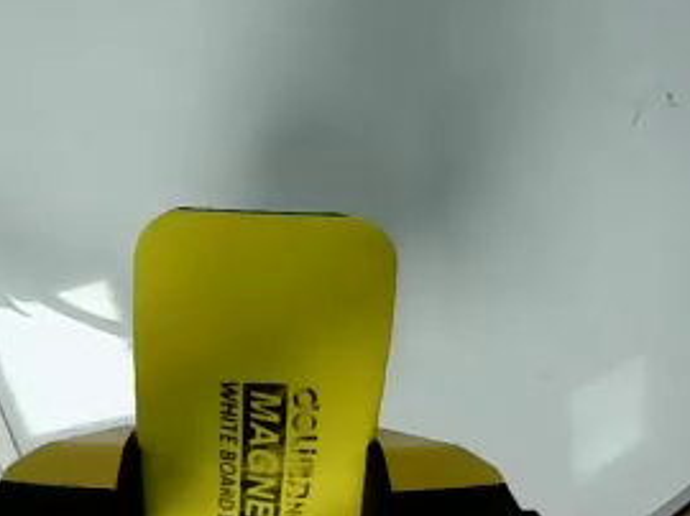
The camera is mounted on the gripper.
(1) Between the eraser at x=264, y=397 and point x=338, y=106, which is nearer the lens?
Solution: eraser at x=264, y=397
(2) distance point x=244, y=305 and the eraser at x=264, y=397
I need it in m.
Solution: 0.017
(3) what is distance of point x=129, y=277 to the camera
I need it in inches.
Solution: 7.7
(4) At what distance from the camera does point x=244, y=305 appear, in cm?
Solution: 9.1
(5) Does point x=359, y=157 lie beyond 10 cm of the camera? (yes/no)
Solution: Yes.
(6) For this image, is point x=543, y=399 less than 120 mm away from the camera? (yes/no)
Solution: No.
